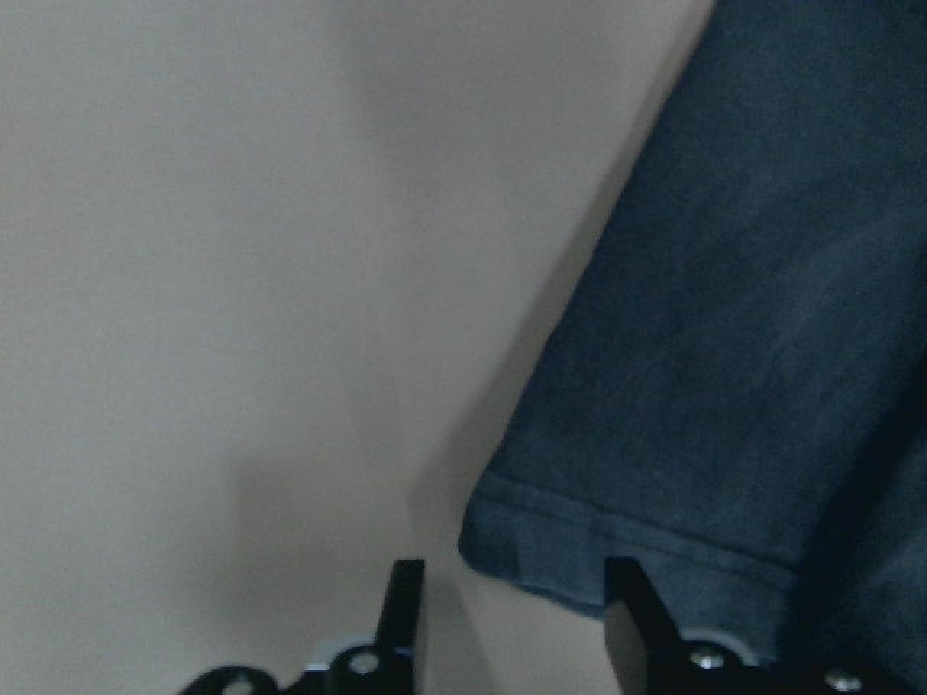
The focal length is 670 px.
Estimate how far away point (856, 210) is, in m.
0.198
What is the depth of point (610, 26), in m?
0.182
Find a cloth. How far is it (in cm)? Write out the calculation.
Pixel: (716, 426)
Opposite edges: (693, 58), (693, 627)
Apparent size = 627 - 58 = 569 px
Actual size ≈ 15.9 cm
Depth = focal length × actual size / apparent size = 670 × 15.9 / 569 = 18.7 cm
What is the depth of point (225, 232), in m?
0.164
